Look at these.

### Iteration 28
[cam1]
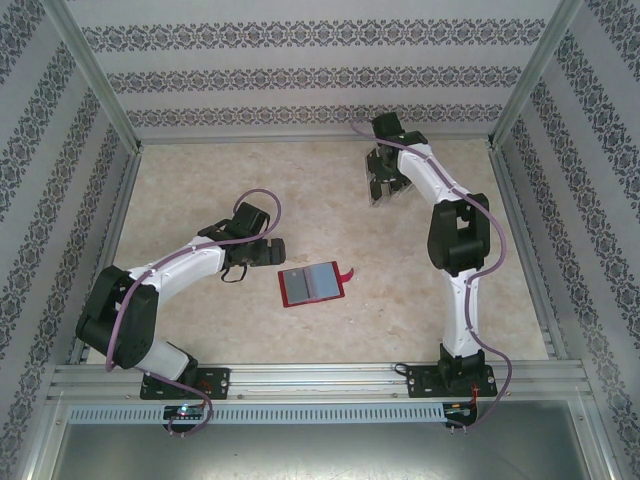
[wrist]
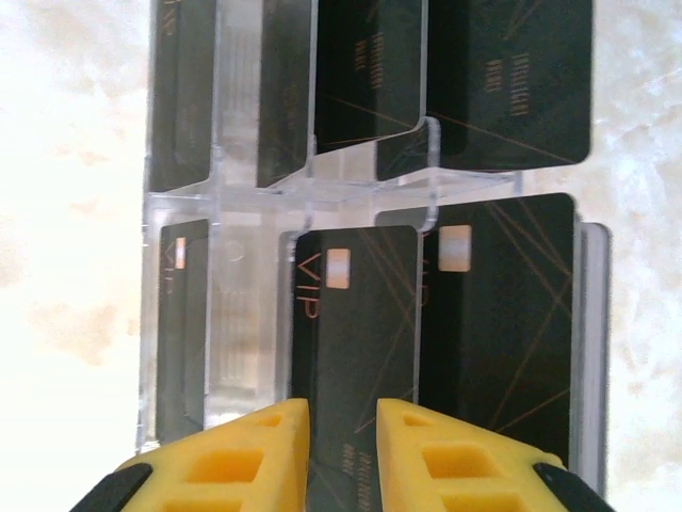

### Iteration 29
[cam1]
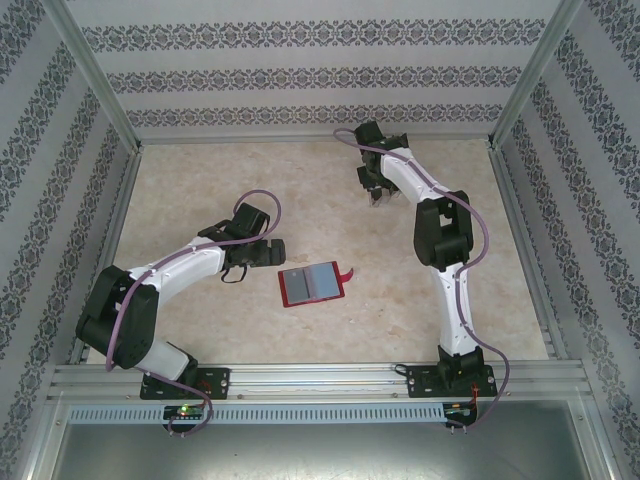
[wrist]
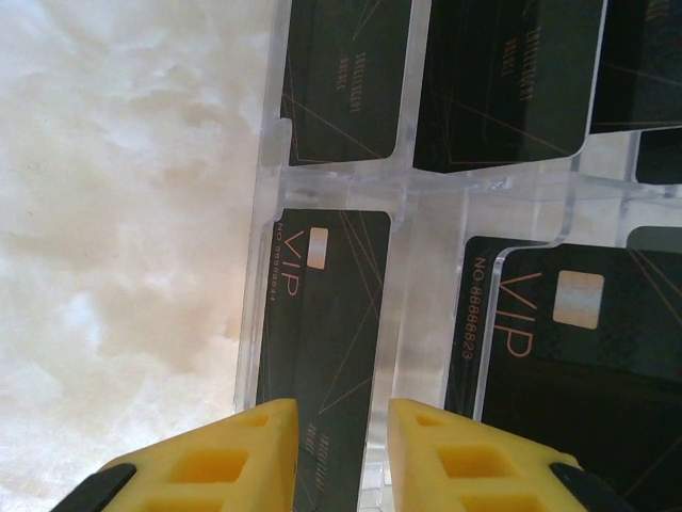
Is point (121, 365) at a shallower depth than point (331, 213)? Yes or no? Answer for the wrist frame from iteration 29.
No
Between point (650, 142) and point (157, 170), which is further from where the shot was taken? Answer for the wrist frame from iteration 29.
That would be point (157, 170).
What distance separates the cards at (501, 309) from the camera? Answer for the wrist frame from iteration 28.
I'd estimate 9 cm.
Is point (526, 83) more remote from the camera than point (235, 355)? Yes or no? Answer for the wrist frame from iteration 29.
No
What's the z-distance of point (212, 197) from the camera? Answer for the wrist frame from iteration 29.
Looks like 13 cm.
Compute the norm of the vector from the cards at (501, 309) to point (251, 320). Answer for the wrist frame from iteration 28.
I'd say 12 cm.
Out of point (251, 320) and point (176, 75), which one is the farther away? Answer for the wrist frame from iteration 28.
Point (251, 320), I'd say.
